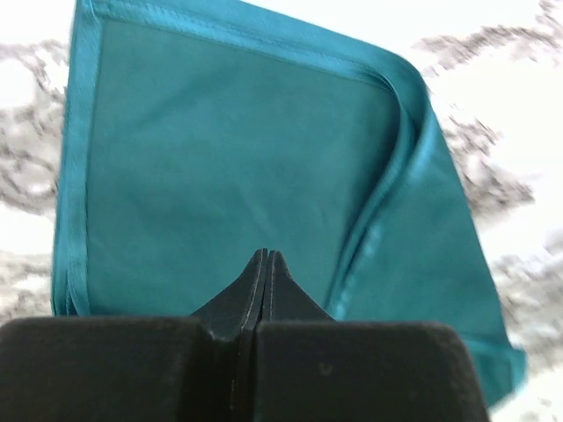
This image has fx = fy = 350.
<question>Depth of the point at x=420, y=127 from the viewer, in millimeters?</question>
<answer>189 mm.</answer>
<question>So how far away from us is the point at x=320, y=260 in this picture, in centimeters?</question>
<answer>20.2 cm.</answer>
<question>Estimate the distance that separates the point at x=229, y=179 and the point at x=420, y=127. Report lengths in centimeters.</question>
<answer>10.8 cm.</answer>
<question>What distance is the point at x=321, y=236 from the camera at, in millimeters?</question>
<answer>198 mm.</answer>
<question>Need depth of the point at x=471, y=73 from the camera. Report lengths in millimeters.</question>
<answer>187 mm.</answer>
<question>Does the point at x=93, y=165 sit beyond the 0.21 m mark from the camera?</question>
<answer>No.</answer>
